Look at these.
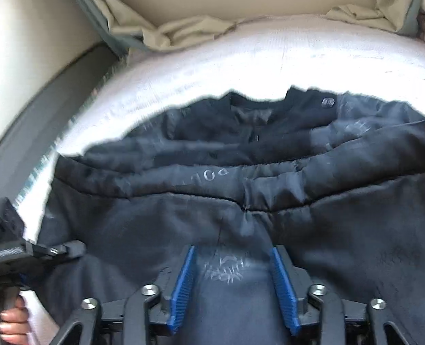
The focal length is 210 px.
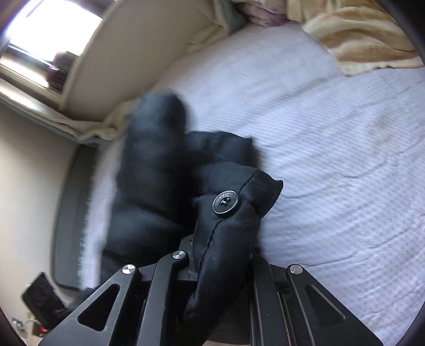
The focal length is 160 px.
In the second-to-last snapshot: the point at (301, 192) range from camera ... 13 cm
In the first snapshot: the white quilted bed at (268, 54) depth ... 43 cm
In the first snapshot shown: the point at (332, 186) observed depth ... 12 cm
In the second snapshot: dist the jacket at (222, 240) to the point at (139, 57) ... 97 cm
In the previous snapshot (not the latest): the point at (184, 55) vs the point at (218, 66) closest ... The point at (218, 66)
